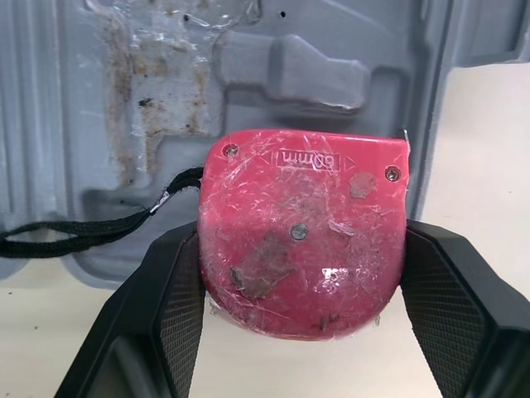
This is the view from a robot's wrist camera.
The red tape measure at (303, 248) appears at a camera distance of 8.4 centimetres.
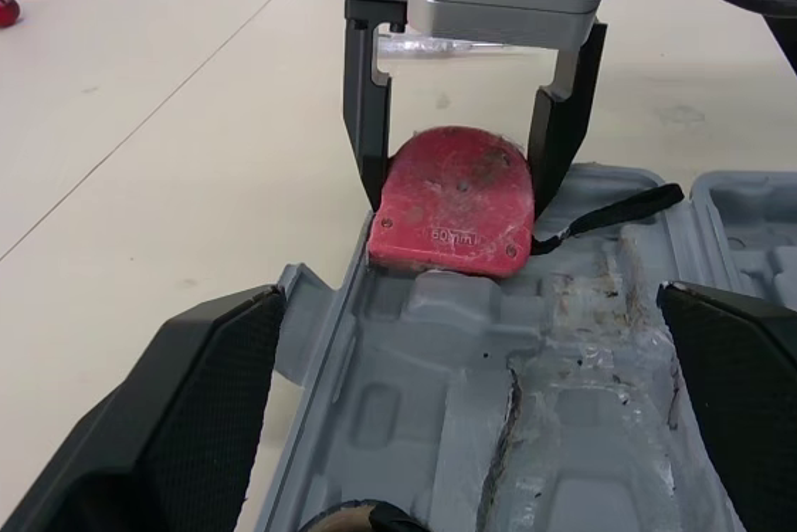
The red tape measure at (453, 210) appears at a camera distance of 20.4 centimetres.
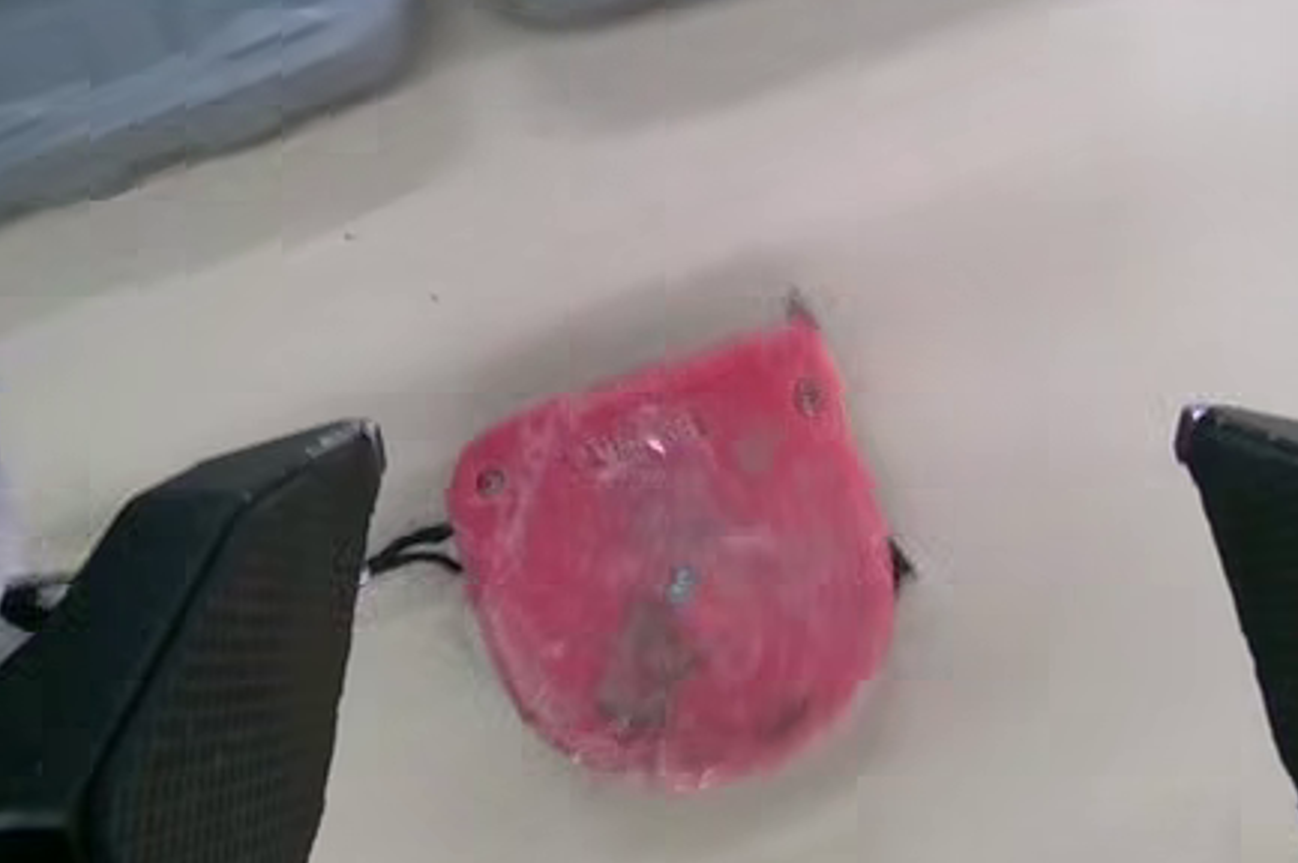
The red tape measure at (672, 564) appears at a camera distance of 15.5 centimetres.
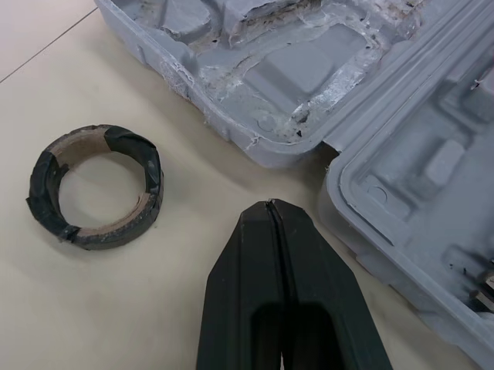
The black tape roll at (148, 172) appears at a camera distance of 10.9 centimetres.
